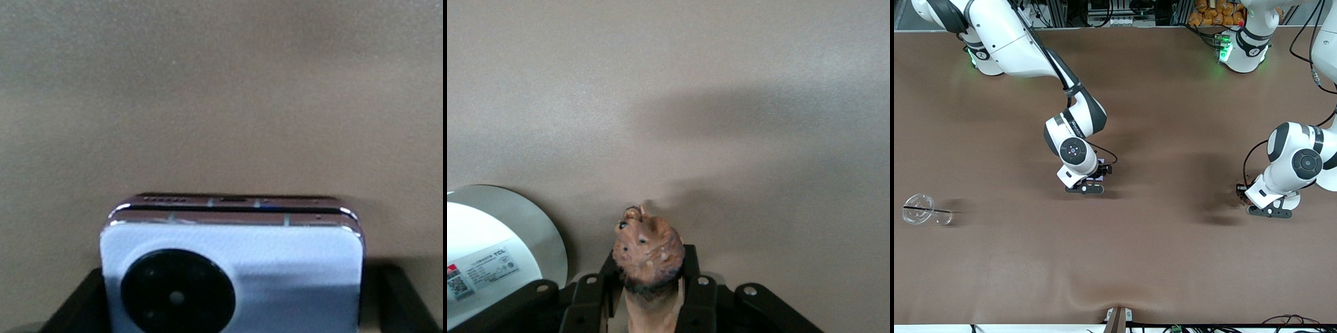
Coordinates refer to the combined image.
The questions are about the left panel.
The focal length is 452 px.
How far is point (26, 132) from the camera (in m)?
0.127
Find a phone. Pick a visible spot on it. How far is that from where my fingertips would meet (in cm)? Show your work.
Where the fingertips would meet: pixel (247, 275), depth ≈ 16.4 cm
Phone: pixel (232, 295), depth ≈ 11.9 cm
Forward = object depth − fingertip depth = 11.9 − 16.4 = -4.5 cm
Right of the fingertips ≈ -0.1 cm
Down from the fingertips ≈ -1.1 cm
Total distance = √(forward² + right² + down²) = √((-4.5)² + (-0.1)² + (-1.1)²) = 4.6 cm
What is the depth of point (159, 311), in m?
0.120
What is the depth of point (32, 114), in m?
0.126
